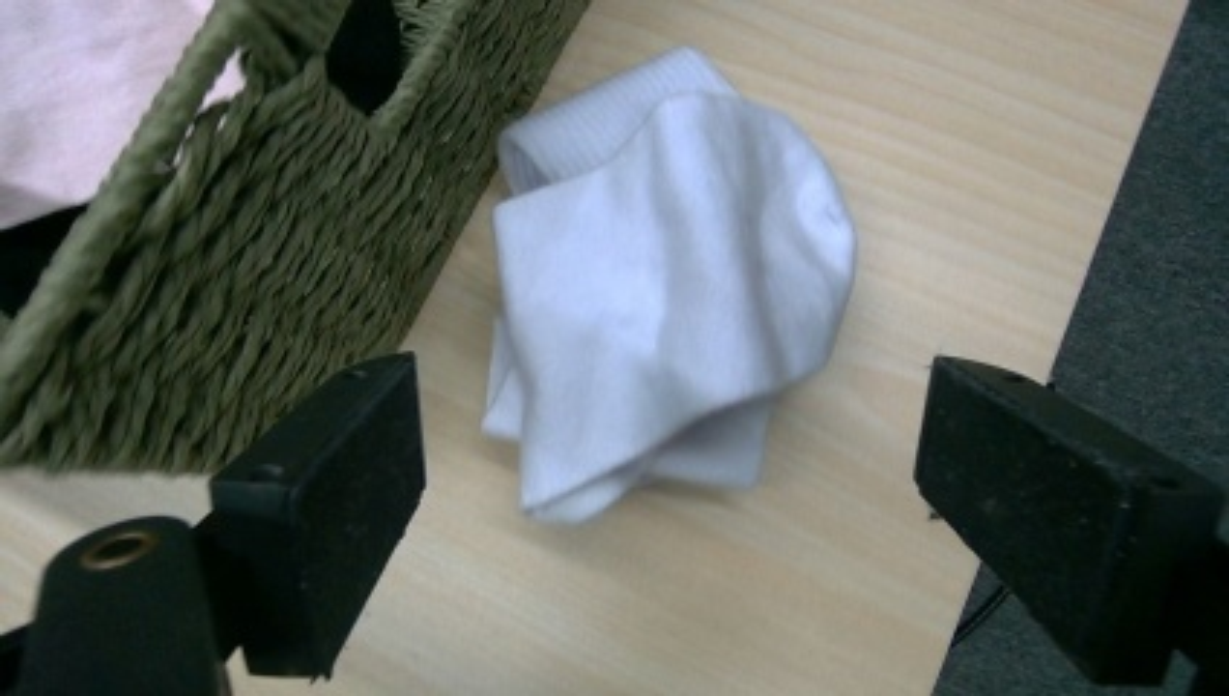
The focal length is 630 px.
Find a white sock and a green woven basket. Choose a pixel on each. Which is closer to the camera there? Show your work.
White sock: at (676, 230), depth: about 15.8 cm
Green woven basket: at (242, 274), depth: about 13.2 cm
Depths: 13.2 < 15.8
Closer to the camera: green woven basket
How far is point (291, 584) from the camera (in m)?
0.065
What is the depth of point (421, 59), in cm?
15.7
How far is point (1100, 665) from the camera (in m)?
0.066
